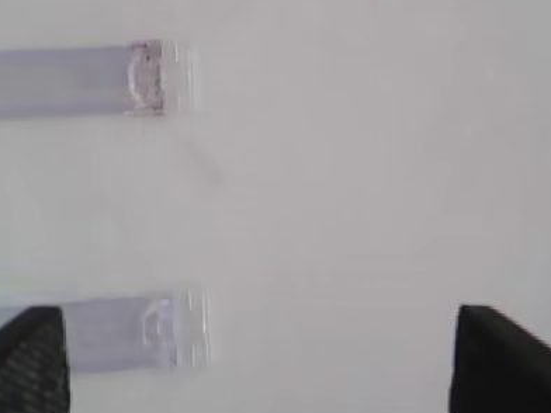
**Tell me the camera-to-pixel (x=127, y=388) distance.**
329mm.

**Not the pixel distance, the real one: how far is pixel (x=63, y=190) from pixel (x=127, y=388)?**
102mm.

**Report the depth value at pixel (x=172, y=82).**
349mm.

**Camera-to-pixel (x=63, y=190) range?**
339mm.

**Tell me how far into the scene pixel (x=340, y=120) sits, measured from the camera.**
352mm.

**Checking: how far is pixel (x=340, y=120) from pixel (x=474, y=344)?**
251mm.

